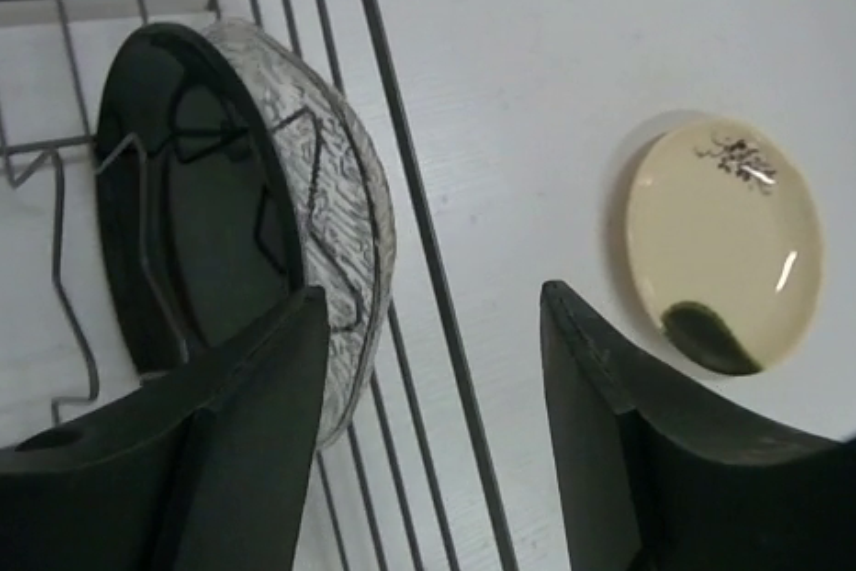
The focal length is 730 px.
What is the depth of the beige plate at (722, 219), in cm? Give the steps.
Real size ~ 15.1 cm
Opposite edges: (724, 120), (724, 373)
Size in pixels = 373 - 120 = 253 px
Depth = focal length * real size / size in pixels = 730 * 15.1 / 253 = 43.6 cm
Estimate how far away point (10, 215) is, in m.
0.291
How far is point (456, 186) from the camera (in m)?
0.375
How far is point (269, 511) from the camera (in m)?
0.102
